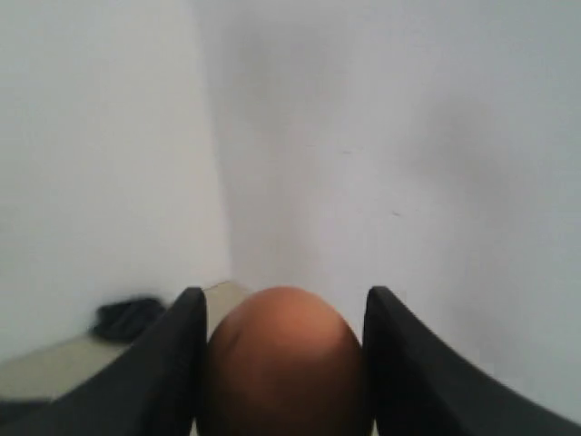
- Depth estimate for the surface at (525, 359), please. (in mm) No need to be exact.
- Roughly 636 mm
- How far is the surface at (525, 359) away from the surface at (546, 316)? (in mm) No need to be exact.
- Roughly 83 mm
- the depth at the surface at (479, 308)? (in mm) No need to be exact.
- Roughly 665 mm
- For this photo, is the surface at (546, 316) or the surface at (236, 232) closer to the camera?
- The surface at (546, 316)
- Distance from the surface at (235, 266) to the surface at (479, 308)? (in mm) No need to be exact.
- Roughly 642 mm
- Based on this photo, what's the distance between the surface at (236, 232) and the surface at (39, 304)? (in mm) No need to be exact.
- Roughly 438 mm
